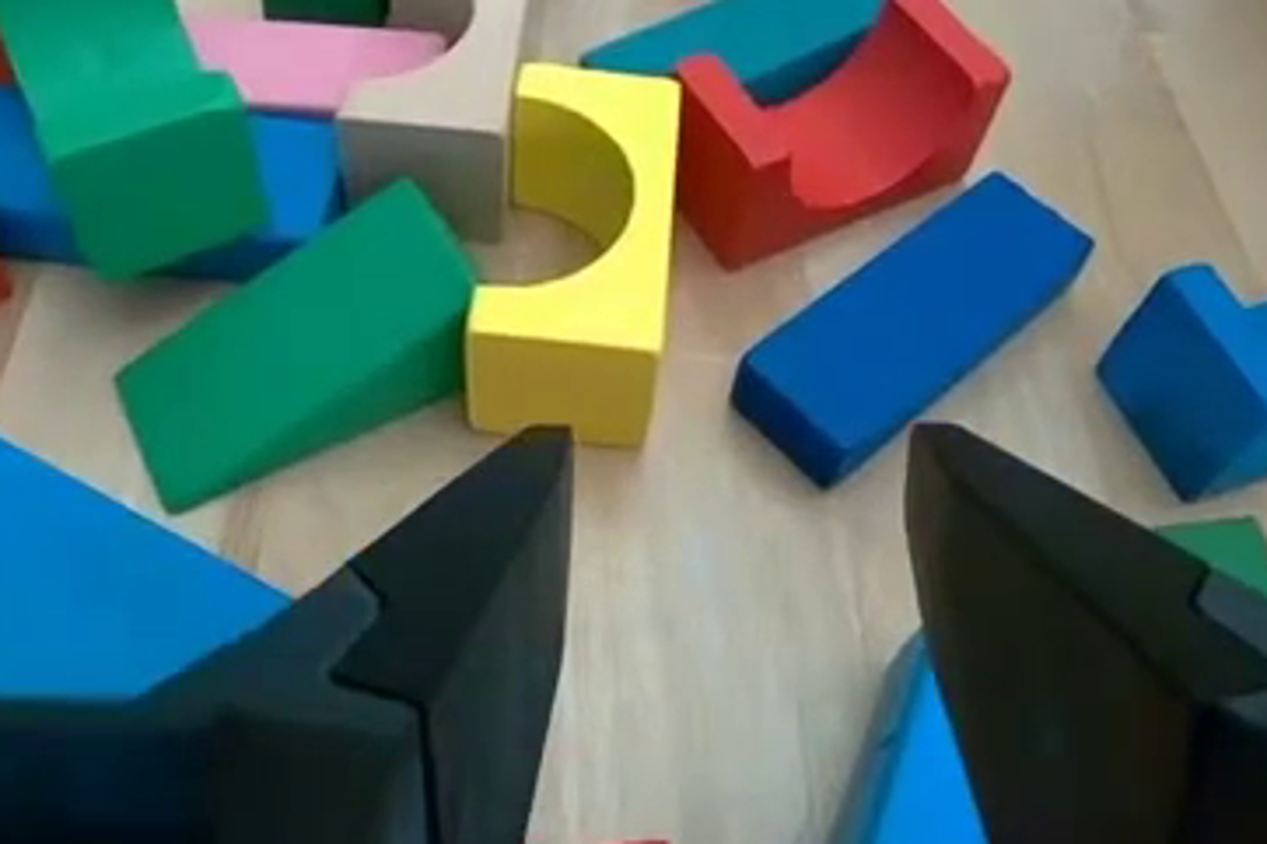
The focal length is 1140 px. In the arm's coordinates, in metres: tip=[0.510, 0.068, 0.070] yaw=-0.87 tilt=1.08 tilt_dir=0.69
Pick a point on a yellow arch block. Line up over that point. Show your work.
Yellow arch block: at (568, 334)
Spot straight below the gripper: (694, 724)
Gap right in the image ≈ -0.020 m
Gap up in the image ≈ 0.047 m
Image right, in the arm's axes = (cos(yaw), sin(yaw)) = (cos(-0.87), sin(-0.87)) = (0.645, -0.764)
Image up, in the arm's axes = (-sin(yaw), cos(yaw)) = (0.764, 0.645)
Move = gap right · image right + gap up · image up = -0.020 · (0.645, -0.764) + 0.047 · (0.764, 0.645) = (0.023, 0.046) m
Goal = tip + move = (0.510, 0.068) + (0.023, 0.046) = (0.533, 0.114) m
Distance to move = √(0.023² + 0.046²) = 0.051 m
Lined up before moving (within 0.02 m)? 0.051 ≥ 0.02, so no
